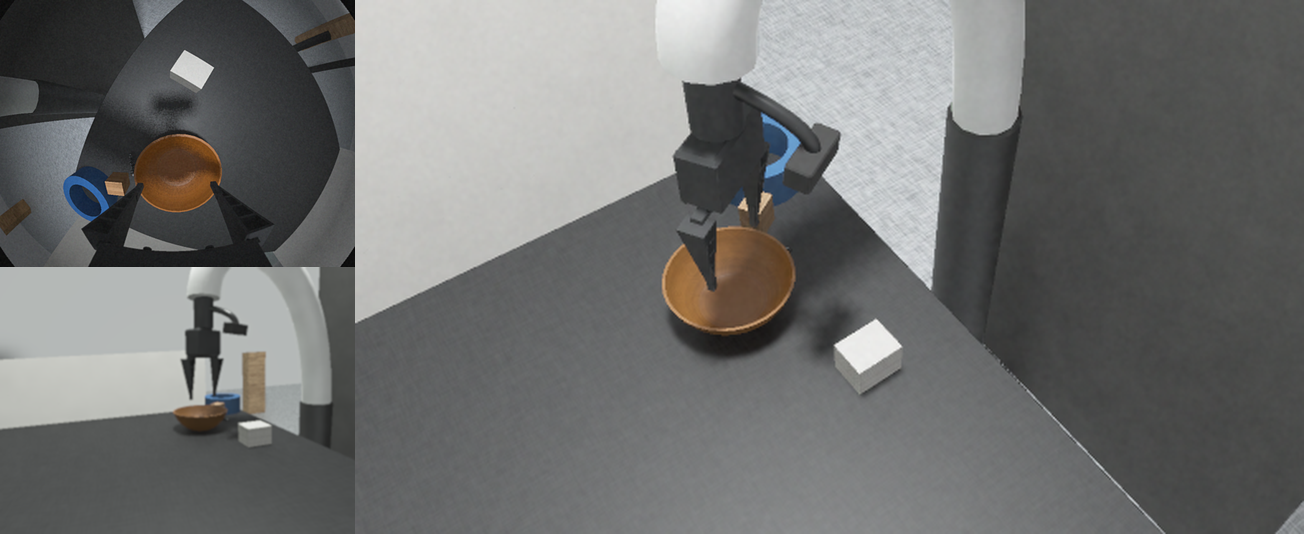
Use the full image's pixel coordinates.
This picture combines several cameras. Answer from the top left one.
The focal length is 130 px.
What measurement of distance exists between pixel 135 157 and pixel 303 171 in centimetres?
48.0

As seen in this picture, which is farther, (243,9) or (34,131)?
(34,131)

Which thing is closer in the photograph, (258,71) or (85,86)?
(258,71)

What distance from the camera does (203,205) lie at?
245 mm

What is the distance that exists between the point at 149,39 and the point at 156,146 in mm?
189

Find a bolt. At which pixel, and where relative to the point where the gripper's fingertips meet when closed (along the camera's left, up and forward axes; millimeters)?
(131,164), offset (79, 9, 63)

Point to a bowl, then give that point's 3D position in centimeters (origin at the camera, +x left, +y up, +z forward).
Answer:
(177, 172), at (0.0, -7.0, 22.5)

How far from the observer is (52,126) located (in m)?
0.79

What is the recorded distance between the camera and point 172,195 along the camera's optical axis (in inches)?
8.59

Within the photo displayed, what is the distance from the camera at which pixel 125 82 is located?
0.658 ft

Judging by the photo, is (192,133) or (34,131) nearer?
(192,133)

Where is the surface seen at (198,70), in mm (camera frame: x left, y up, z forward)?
(-30, 89, 169)

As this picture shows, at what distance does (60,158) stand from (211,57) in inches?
52.49

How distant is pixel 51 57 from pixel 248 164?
2.114 ft

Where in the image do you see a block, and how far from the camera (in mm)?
[117, 183], 185 mm

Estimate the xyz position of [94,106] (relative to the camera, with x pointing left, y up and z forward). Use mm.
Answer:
(333, 109, 448)

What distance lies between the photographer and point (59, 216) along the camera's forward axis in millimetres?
927

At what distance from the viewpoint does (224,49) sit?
0.20m

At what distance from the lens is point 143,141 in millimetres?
218

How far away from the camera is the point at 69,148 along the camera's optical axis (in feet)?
2.72
